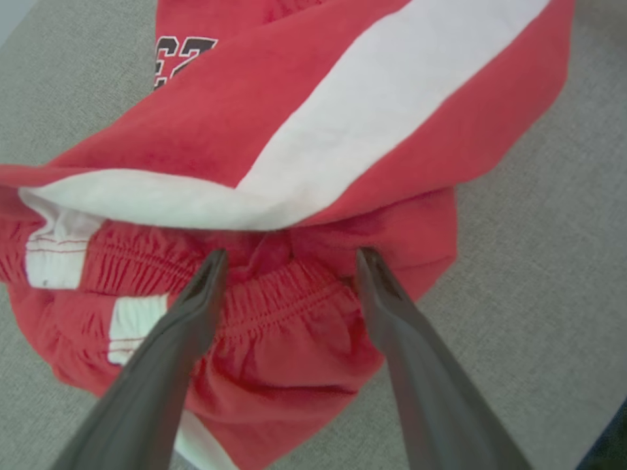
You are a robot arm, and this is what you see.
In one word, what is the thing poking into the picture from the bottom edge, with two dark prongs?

Gripper

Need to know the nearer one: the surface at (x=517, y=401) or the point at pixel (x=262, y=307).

point at pixel (x=262, y=307)

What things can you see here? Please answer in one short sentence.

I can see crumpled red and white clothing on a grey surface, with two dark gripper fingers in front.

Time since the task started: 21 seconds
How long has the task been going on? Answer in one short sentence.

The task has been going on for 21 seconds.

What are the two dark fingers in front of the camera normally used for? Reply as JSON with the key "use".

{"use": "grasping and picking up objects"}

